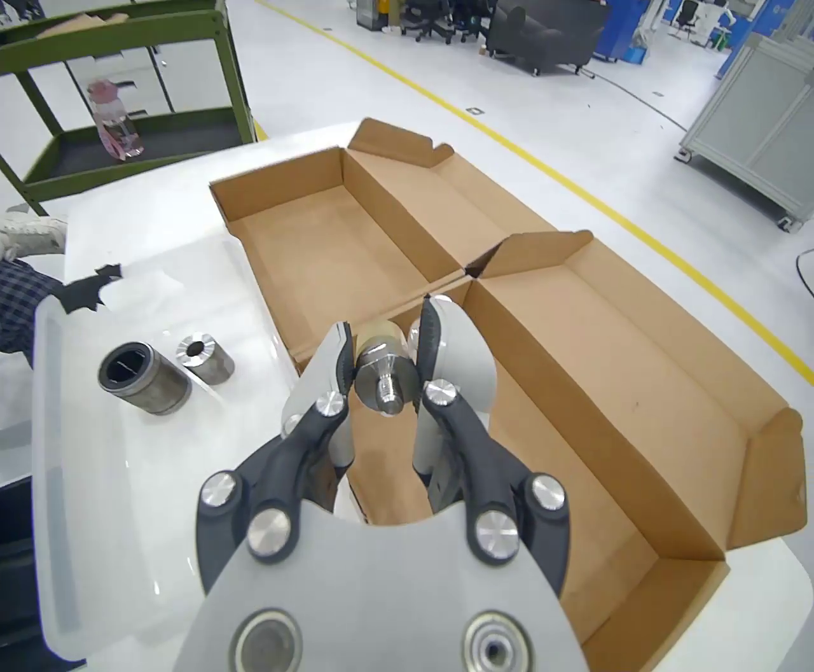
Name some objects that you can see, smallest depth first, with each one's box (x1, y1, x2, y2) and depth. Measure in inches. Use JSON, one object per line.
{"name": "open cardboard box", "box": [350, 232, 806, 672], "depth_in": 9.7}
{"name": "white plastic tray", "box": [32, 235, 296, 660], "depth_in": 10.7}
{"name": "small metal cylinder", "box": [98, 342, 191, 415], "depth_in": 11.7}
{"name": "small metal cylinder", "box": [176, 332, 235, 386], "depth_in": 12.3}
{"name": "open cardboard box", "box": [210, 119, 551, 365], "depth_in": 18.8}
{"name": "green utility cart", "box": [0, 0, 256, 214], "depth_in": 34.1}
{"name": "pink water bottle", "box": [88, 80, 144, 161], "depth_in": 34.2}
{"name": "white drawer cabinet", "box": [67, 48, 171, 115], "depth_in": 56.5}

